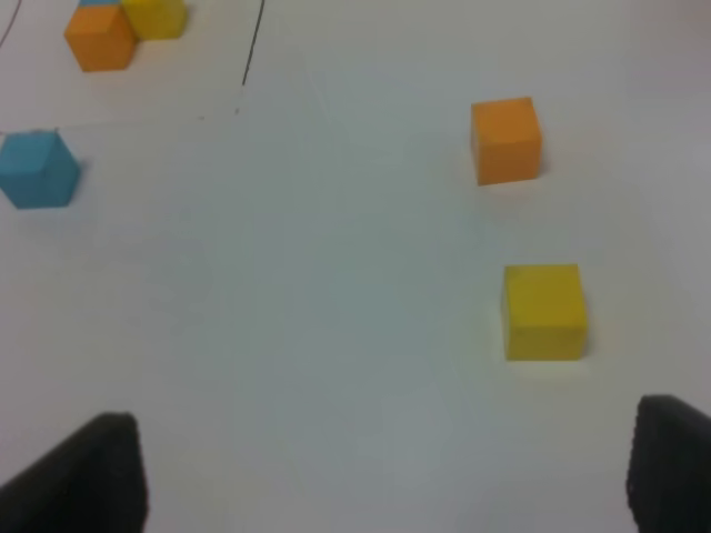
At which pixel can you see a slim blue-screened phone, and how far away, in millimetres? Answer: Not in this picture.
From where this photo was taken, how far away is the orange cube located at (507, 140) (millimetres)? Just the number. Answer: 419
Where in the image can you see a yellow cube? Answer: (544, 312)
